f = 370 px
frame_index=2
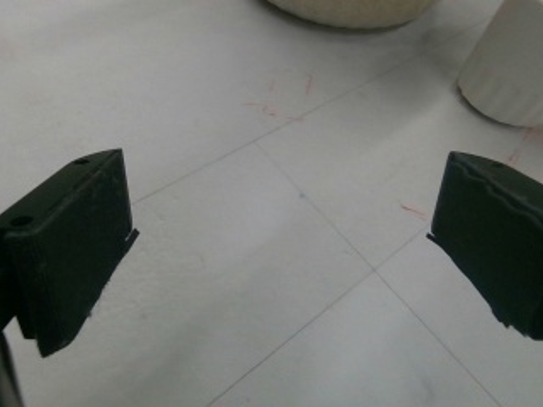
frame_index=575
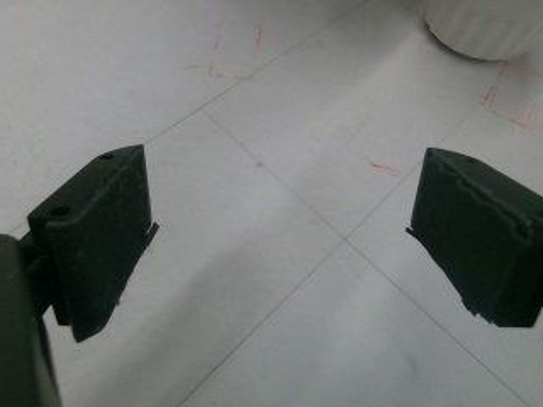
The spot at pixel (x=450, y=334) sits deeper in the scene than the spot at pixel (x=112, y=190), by 5.7 cm.
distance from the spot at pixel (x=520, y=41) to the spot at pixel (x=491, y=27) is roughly 1.9 cm
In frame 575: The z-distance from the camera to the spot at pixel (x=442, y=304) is 14.5 cm.
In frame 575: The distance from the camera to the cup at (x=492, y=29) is 18.8 cm.
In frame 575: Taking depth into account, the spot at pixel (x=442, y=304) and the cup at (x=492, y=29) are 14.2 cm apart.
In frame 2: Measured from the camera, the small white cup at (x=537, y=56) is 19.2 cm away.
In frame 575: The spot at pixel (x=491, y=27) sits 18.8 cm from the camera.
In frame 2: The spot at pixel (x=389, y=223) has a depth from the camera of 18.7 cm.
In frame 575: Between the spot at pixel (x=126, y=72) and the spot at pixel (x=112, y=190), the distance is 12.8 cm.
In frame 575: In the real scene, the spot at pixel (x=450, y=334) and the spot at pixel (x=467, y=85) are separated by 13.5 cm, point to point.
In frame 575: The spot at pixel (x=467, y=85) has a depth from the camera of 20.3 cm.
